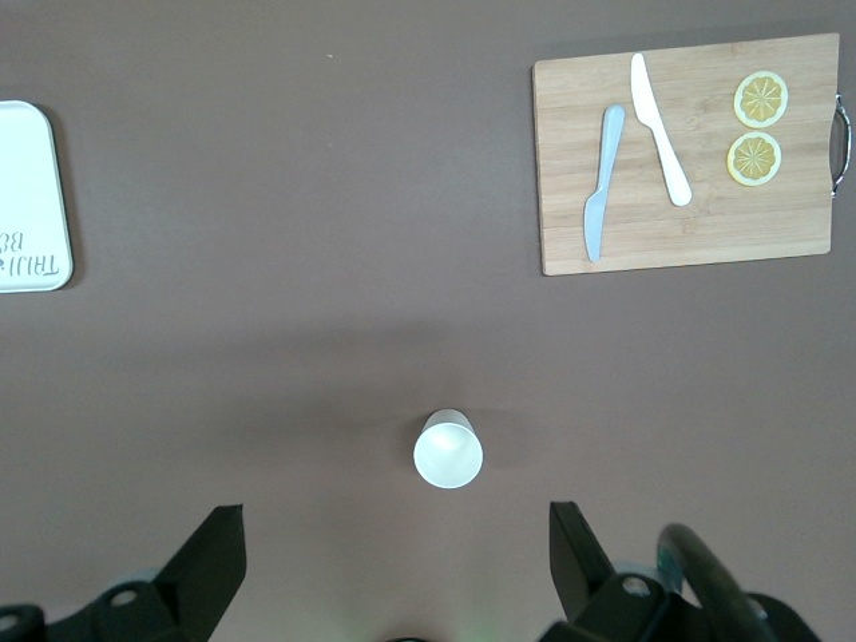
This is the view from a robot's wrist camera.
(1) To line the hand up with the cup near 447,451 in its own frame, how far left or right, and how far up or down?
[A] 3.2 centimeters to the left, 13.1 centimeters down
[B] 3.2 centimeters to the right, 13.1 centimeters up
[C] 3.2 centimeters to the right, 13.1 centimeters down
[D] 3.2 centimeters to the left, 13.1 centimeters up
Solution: [C]
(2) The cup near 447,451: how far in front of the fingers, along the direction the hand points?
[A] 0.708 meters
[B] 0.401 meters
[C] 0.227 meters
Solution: [B]
